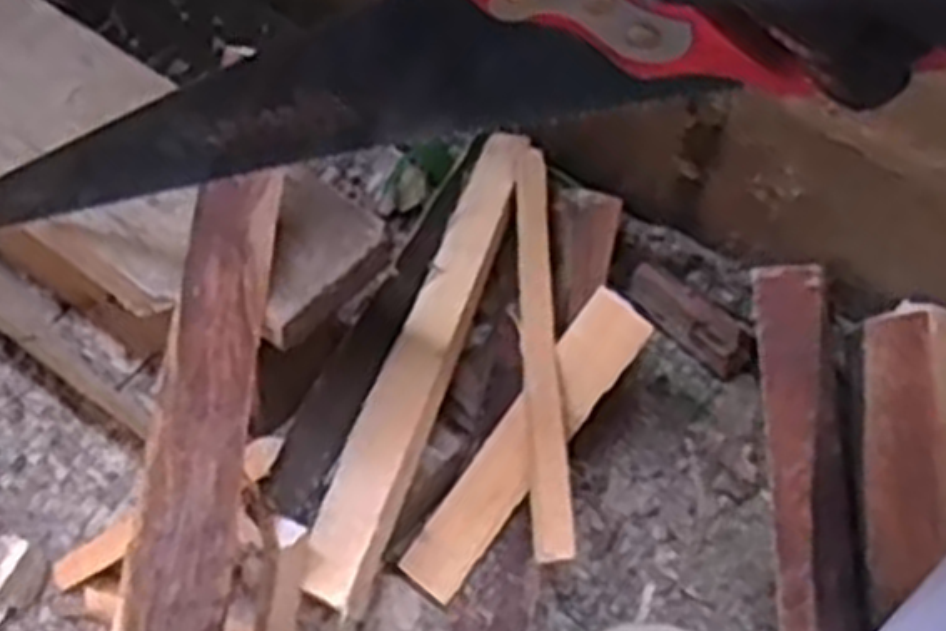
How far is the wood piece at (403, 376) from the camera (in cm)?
71.9
